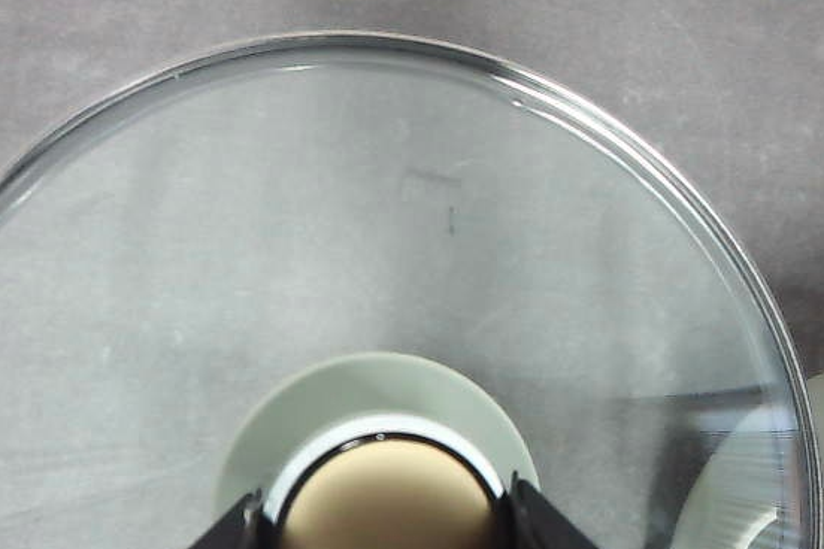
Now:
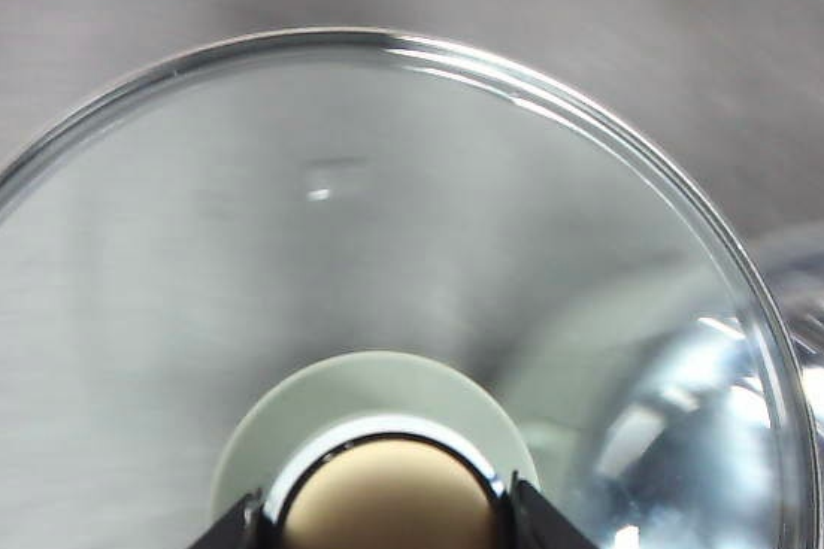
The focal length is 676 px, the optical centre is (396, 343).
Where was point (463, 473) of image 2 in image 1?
moved
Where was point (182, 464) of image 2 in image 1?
hidden
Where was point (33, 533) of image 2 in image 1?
hidden
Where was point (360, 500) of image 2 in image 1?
moved
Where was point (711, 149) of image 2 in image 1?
out of view
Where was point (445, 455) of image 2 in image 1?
moved
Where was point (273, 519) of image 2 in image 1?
on the gripper
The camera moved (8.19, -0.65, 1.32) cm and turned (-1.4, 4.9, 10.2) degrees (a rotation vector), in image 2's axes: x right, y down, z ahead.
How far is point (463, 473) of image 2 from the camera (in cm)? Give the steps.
In image 1: it moved, so can't triangulate
Estimated depth ≈ 11.5 cm
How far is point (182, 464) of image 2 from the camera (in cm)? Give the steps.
In image 1: hidden, so can't triangulate
Estimated depth ≈ 34.1 cm
